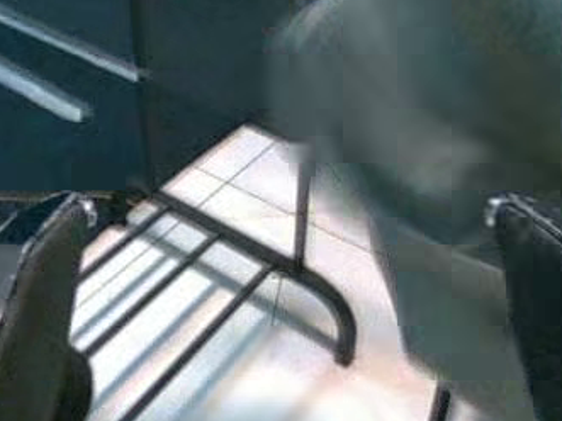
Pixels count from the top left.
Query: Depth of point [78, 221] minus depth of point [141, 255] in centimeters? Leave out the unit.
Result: -104.8
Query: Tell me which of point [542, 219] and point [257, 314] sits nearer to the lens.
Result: point [542, 219]
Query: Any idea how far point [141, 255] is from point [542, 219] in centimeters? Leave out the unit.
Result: 108.8
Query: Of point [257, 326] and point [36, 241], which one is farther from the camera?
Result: point [257, 326]
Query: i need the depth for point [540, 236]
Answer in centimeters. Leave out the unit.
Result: 9.9
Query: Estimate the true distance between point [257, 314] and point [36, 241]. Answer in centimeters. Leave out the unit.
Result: 100.0
